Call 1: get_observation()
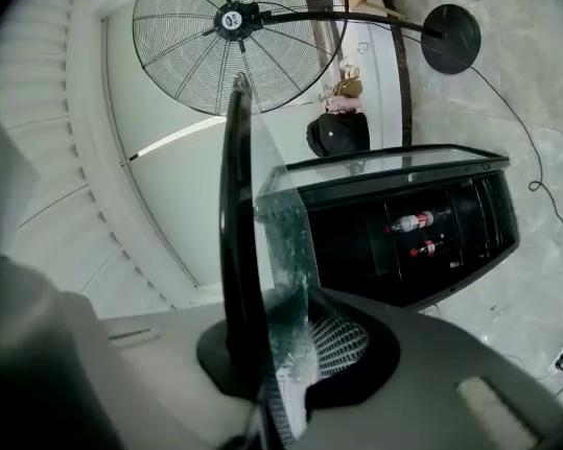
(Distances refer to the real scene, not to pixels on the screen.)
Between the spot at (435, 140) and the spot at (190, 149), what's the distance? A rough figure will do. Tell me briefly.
Straight line: 185 cm.
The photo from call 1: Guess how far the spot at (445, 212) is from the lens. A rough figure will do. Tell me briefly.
It's 47 cm away.
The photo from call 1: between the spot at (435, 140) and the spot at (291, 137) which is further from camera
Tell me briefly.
the spot at (291, 137)
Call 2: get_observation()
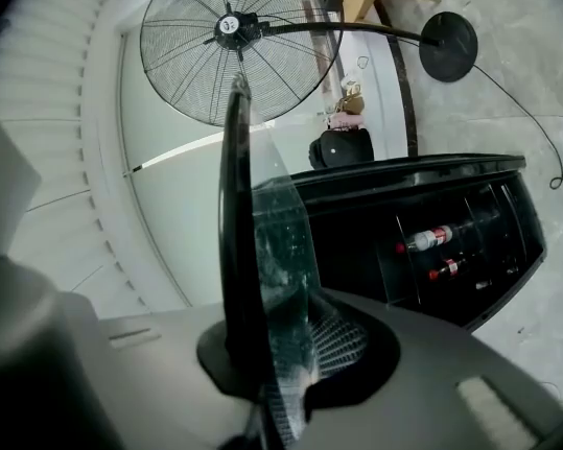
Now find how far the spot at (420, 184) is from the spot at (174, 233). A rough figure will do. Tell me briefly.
roughly 180 cm
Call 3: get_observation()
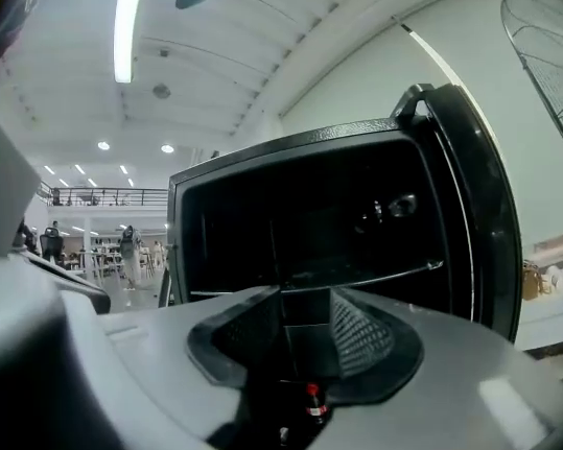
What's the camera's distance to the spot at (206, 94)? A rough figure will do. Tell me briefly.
Around 157 cm.
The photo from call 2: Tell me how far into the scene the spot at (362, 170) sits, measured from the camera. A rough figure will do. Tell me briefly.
Close to 25 cm.
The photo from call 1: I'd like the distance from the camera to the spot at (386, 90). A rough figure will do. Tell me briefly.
It's about 68 cm away.
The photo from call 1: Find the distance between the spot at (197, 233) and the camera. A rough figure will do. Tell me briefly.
I'd estimate 159 cm.
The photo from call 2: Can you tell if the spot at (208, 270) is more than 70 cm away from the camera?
Yes.
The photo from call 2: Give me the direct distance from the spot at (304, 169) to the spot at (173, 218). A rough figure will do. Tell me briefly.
Roughly 129 cm in a straight line.
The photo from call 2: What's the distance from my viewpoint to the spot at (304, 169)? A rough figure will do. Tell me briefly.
About 120 cm.
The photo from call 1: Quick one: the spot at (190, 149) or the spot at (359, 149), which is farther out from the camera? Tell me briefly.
the spot at (190, 149)
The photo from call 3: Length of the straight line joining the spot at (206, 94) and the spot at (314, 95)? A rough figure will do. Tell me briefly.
Close to 140 cm.
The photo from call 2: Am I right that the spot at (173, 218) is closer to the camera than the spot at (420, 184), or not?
No.
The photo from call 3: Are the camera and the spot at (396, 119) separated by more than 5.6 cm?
Yes.
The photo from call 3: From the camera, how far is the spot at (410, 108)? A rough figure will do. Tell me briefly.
12 cm.
